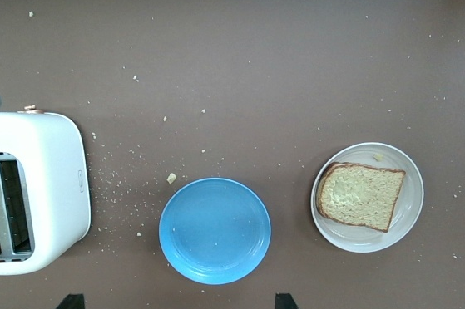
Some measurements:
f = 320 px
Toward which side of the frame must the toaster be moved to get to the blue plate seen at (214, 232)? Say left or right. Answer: Right
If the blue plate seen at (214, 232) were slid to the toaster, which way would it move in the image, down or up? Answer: Up
